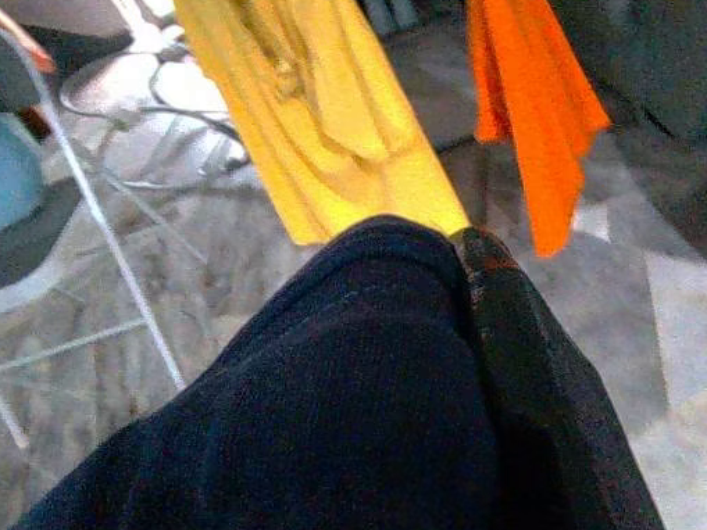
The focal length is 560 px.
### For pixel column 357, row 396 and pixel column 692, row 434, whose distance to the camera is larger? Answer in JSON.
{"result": "pixel column 692, row 434"}

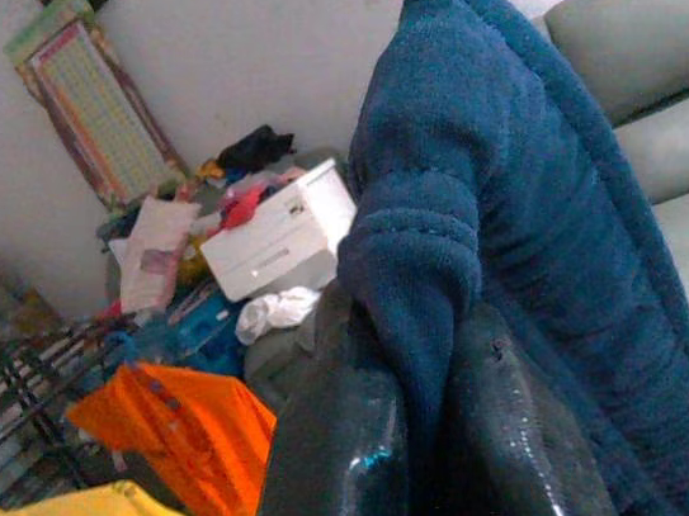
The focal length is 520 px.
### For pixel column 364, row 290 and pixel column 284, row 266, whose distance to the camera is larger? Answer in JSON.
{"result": "pixel column 284, row 266"}

